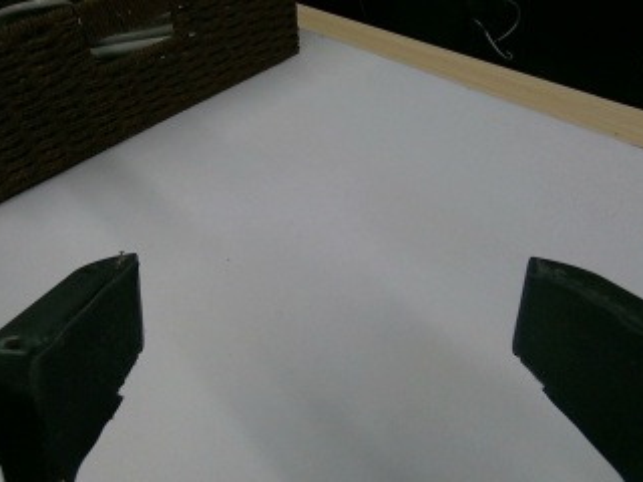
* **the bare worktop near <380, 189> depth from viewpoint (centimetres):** 34.2
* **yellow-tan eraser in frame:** false
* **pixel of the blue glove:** no blue glove in view
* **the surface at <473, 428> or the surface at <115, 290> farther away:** surface at <473, 428>
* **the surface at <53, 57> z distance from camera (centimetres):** 32.4
